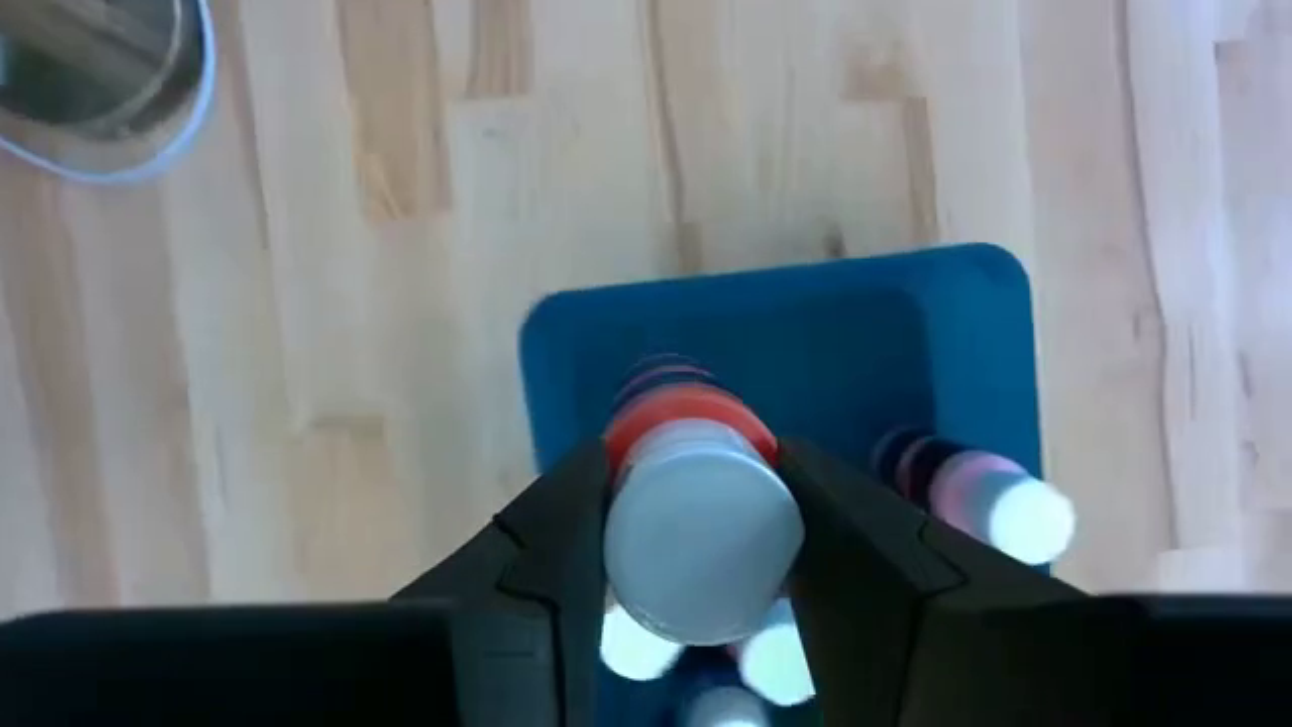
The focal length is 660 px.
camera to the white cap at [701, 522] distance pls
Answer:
Roughly 83 millimetres.
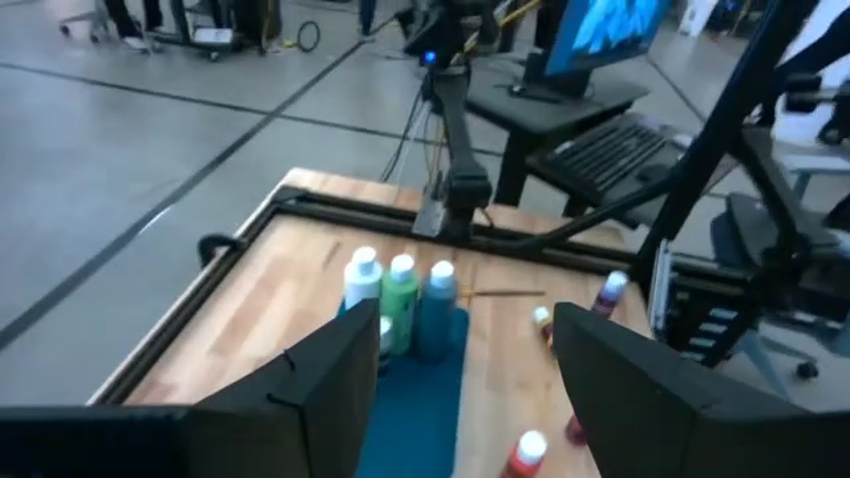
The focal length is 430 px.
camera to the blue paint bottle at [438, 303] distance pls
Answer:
Roughly 597 millimetres.
